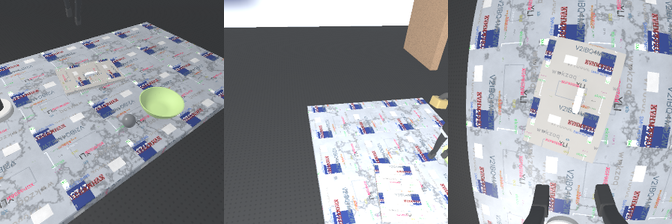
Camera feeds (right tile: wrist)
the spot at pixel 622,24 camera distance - 12 inches
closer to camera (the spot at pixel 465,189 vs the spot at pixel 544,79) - The spot at pixel 544,79
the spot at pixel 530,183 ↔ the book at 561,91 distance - 9 inches
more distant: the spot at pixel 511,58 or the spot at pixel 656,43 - The spot at pixel 511,58
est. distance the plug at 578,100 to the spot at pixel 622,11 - 8 inches
